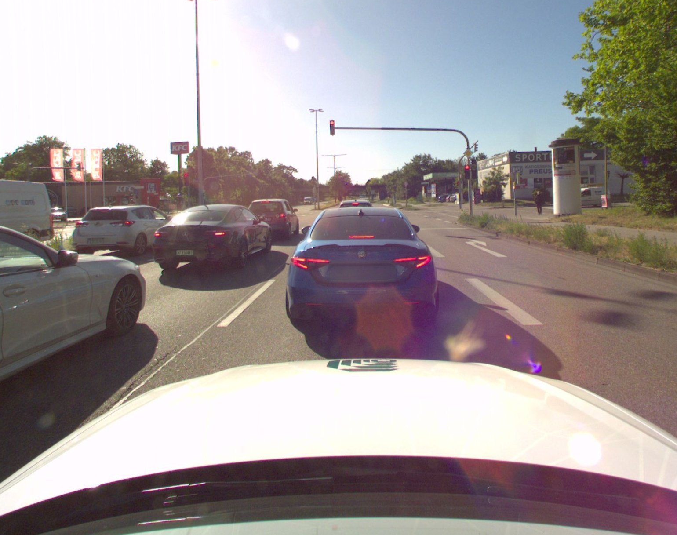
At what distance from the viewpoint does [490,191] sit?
52787 millimetres

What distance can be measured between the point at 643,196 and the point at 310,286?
16302 millimetres

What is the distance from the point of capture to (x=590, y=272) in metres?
8.51

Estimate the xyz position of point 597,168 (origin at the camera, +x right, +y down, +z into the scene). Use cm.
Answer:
(3333, -1249, 5212)

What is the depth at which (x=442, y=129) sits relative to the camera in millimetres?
23533

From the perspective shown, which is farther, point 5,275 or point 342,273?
point 342,273

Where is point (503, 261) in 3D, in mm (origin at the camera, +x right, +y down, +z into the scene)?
(4018, -175, 10258)

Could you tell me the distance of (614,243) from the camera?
926cm

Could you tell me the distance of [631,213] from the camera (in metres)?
16.6

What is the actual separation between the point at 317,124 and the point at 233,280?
181 ft

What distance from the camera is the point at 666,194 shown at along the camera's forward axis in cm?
1405

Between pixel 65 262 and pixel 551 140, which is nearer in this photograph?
pixel 65 262

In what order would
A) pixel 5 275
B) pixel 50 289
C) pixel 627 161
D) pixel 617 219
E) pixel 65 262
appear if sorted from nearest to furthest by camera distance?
1. pixel 5 275
2. pixel 50 289
3. pixel 65 262
4. pixel 627 161
5. pixel 617 219

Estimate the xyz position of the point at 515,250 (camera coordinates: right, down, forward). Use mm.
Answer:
(5170, -519, 12248)

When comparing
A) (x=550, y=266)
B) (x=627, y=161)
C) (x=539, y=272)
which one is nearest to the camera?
(x=539, y=272)

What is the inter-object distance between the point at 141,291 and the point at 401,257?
3.25 metres

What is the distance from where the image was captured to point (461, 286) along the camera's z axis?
735 cm

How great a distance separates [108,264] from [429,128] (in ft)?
71.4

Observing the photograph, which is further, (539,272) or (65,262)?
(539,272)

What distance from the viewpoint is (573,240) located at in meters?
10.8

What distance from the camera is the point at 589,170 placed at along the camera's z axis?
5216 cm

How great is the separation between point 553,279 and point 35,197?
17.4 metres

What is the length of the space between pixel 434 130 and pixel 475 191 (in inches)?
1284
